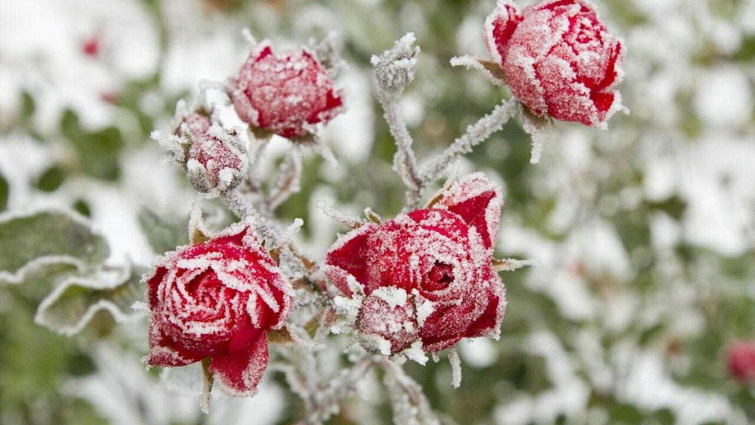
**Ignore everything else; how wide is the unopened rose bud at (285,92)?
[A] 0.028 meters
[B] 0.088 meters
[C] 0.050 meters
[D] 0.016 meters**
A

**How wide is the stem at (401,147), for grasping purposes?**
0.004 meters.

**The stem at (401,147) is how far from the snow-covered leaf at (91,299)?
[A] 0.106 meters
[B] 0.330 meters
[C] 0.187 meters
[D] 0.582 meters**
A

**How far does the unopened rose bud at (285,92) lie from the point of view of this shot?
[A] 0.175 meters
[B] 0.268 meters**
B

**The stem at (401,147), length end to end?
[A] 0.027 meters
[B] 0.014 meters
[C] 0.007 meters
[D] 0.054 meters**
A

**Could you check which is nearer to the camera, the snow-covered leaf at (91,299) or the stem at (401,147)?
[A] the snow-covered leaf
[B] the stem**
B

